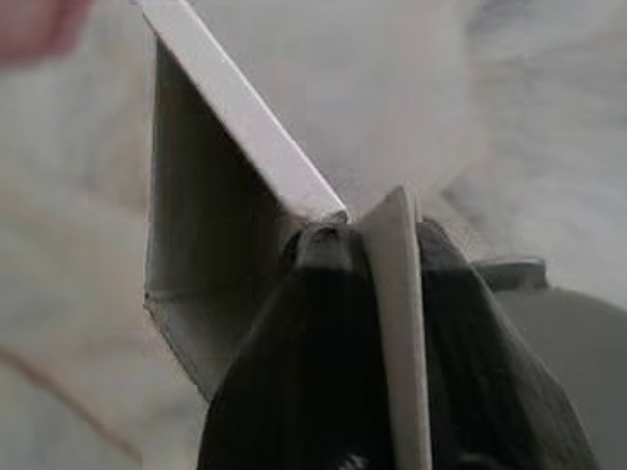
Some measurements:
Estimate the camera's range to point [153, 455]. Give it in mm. 707 mm
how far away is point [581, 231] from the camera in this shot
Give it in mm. 628 mm
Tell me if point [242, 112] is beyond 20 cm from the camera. no
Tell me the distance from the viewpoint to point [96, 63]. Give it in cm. 71.2 cm
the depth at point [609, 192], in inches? 24.6 in
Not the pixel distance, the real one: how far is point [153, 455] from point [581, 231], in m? 0.471 m
